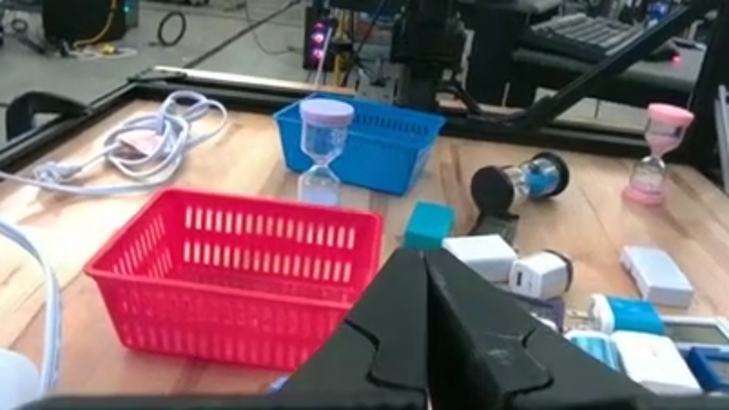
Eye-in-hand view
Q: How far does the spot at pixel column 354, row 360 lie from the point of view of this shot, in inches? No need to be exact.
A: The estimated depth of the spot at pixel column 354, row 360 from the camera is 3 inches.
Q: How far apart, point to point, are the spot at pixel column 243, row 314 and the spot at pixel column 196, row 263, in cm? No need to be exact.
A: The straight-line distance between the spot at pixel column 243, row 314 and the spot at pixel column 196, row 263 is 11 centimetres.
